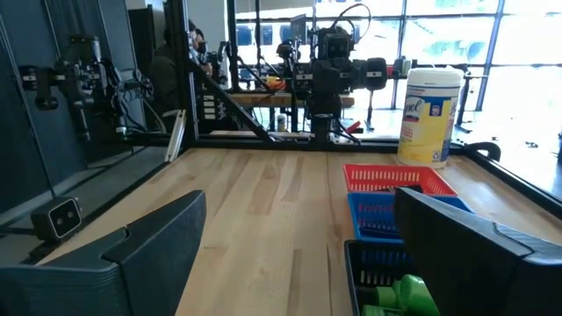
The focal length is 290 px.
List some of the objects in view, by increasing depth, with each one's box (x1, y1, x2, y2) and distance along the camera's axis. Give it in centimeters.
green plastic object: [400, 275, 439, 316], 26.1 cm
green plastic object: [375, 286, 397, 308], 28.0 cm
black plastic basket: [344, 241, 418, 316], 30.9 cm
black camera: [31, 198, 82, 242], 37.6 cm
blue plastic basket: [348, 192, 473, 244], 41.3 cm
red plastic basket: [343, 164, 457, 196], 52.2 cm
yellow wipes canister: [398, 68, 464, 169], 58.8 cm

